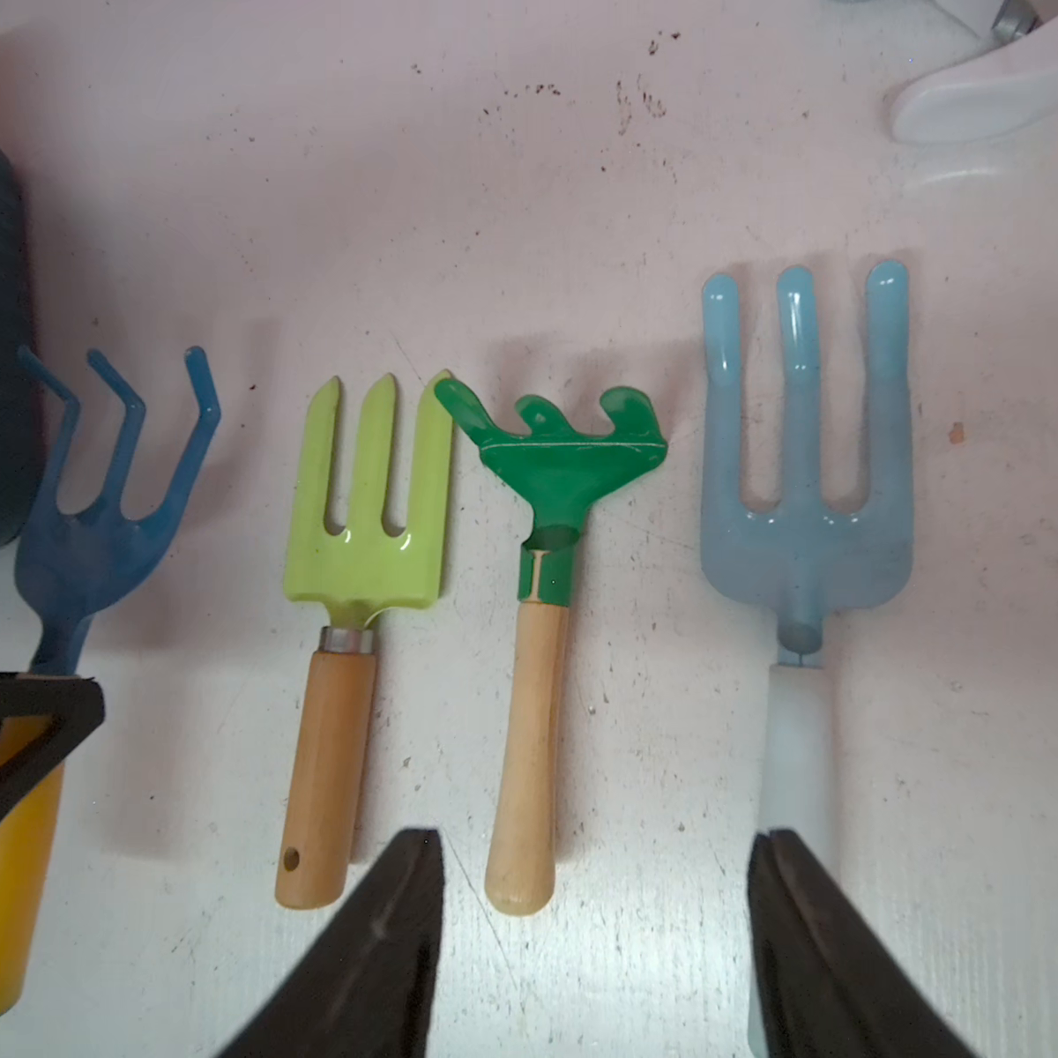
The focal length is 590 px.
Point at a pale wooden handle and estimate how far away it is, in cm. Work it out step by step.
Position in the image: (321, 813)
Endpoints: (292, 775), (359, 785)
Apparent span = √((359 - 292)² + (785 - 775)²) = 68 px
Actual span ≈ 2.3 cm
Distance from the camera = focal length · actual span / apparent span = 590 · 2.3 / 68 = 20.0 cm
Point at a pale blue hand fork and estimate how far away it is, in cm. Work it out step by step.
Position in the image: (808, 560)
Endpoints: (703, 566), (911, 566)
Apparent span = 911 - 703 = 208 px
Actual span ≈ 6.3 cm
Distance from the camera = focal length · actual span / apparent span = 590 · 6.3 / 208 = 17.9 cm
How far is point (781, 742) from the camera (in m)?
0.178
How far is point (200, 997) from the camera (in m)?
0.232
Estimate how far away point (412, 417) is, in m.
0.242
